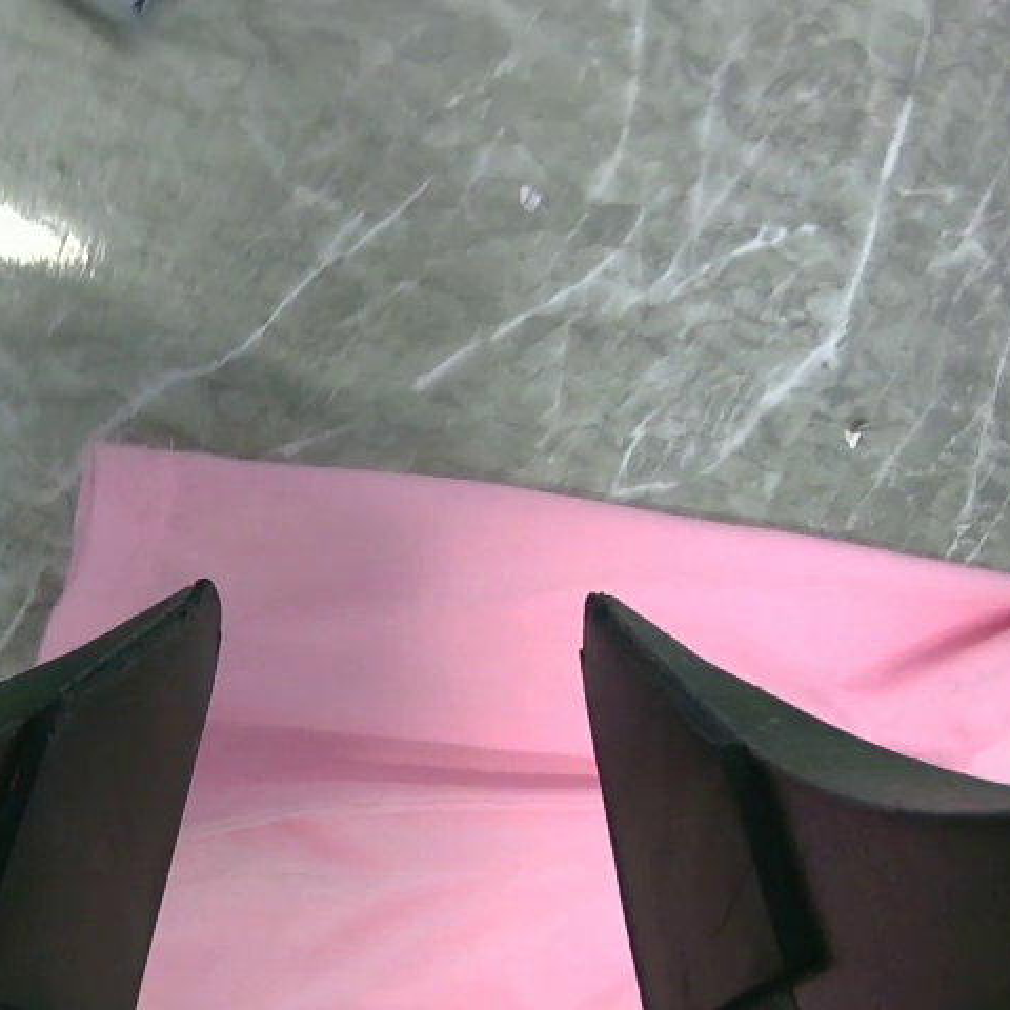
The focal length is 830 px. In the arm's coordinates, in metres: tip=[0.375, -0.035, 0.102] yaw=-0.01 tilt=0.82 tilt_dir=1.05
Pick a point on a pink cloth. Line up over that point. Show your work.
Pink cloth: at (394, 846)
Spot straight below the gripper: (260, 518)
Error right in the picture ≈ 0.042 m
Error up in the picture ≈ -0.116 m
Picture right, in the arm's axes = (cos(yaw), sin(yaw)) = (cos(-0.01), sin(-0.01)) = (1.000, -0.010)
Picture up, in the arm's axes = (-sin(yaw), cos(yaw)) = (0.010, 1.000)
Move = error right * picture right + error up * picture up = 0.042 * (1.000, -0.010) + (-0.116) * (0.010, 1.000) = (0.041, -0.116) m
Target = tip + move = (0.375, -0.035) + (0.041, -0.116) = (0.416, -0.151) m
Length of the move = sqrt(0.041^2 + (-0.116)^2) = 0.123 m
Lined up already (within 0.02 m)? 0.123 >= 0.02, so no
